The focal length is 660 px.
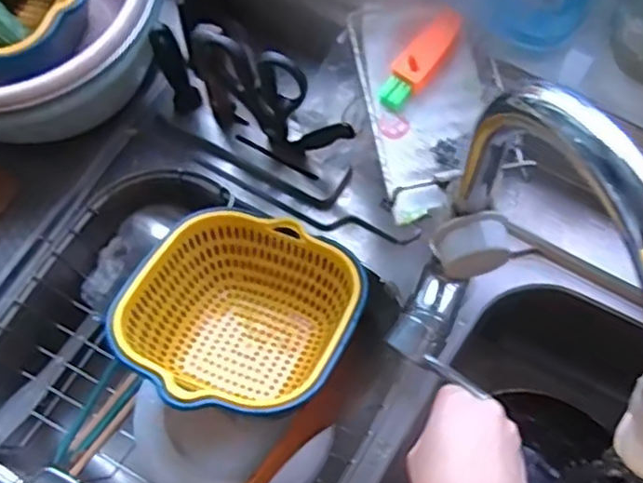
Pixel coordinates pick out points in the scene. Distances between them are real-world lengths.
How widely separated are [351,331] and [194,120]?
27.5cm

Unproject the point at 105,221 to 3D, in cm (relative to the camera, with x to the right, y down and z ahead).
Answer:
(-20.3, -1.4, 66.6)

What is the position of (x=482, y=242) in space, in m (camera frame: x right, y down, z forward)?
(0.106, 0.003, 0.427)

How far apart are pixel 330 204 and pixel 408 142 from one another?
0.422 ft

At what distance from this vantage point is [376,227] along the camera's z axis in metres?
0.623

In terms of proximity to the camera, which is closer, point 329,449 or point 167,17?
point 329,449

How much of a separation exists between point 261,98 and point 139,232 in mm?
173

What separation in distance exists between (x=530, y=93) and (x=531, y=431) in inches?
16.43

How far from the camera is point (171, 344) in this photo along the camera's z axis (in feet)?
1.893

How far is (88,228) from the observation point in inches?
25.69

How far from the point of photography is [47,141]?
2.138ft

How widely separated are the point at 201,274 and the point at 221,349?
7.1 centimetres

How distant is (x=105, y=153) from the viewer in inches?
26.42

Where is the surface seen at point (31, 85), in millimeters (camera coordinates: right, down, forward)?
(-219, -113, 557)

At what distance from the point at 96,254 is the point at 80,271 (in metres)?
0.022

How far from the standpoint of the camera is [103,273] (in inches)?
26.69

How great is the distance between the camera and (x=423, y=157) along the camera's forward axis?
20.55 inches

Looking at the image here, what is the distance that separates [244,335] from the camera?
59.6cm

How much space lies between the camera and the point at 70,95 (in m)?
0.583
